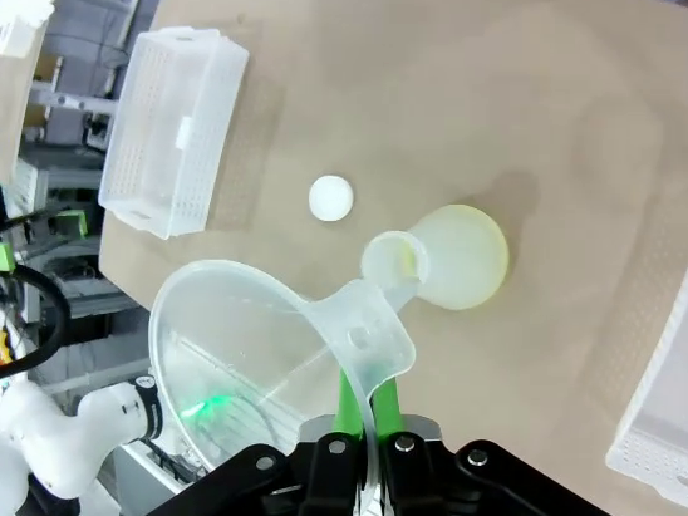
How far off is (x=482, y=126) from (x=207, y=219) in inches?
15.91

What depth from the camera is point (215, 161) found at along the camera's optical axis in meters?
0.622

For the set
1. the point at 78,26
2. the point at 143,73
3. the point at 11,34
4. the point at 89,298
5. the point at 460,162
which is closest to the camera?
the point at 460,162

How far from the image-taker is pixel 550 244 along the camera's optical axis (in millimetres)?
409

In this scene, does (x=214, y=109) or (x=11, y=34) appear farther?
(x=11, y=34)

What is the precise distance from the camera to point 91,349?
8.054ft

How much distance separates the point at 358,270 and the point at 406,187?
10.8 cm

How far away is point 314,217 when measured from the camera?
548 millimetres

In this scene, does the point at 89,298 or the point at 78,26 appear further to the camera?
the point at 78,26

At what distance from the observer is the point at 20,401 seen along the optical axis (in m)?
0.595

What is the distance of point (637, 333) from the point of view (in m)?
0.365

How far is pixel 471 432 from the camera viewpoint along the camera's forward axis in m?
0.452

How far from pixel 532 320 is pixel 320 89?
1.192 feet

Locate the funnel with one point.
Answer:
[261, 353]

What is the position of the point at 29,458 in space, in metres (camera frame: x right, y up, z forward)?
(-0.490, -0.305, 0.537)

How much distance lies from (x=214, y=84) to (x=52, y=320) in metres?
1.472

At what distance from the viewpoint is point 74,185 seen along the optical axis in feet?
5.152

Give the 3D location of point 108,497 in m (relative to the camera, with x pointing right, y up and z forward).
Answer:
(-1.368, -1.369, 2.128)
